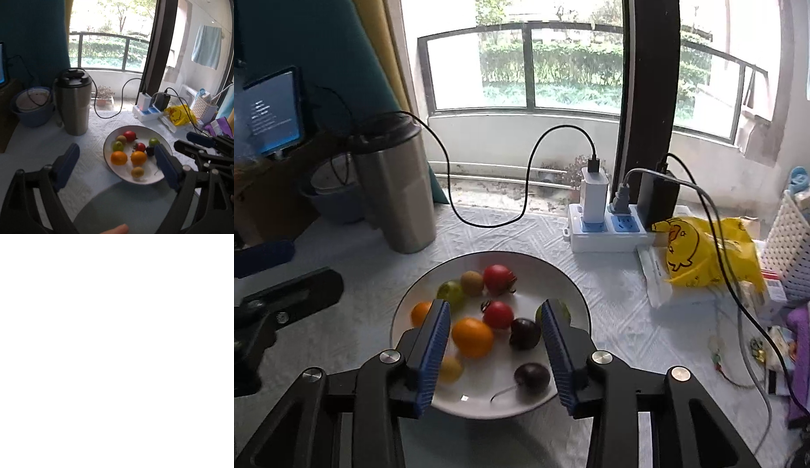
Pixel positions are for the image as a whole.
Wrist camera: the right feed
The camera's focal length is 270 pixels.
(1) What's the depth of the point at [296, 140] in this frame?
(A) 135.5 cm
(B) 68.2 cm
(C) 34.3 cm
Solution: C
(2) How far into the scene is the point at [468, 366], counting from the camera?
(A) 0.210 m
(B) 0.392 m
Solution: A
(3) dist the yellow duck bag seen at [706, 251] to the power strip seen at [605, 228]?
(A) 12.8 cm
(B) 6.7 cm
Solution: A
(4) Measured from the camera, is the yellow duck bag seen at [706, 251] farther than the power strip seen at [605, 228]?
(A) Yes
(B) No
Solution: B
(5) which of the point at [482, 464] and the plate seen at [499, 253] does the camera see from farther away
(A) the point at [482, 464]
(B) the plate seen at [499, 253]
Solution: B
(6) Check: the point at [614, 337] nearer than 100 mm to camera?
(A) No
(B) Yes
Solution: A
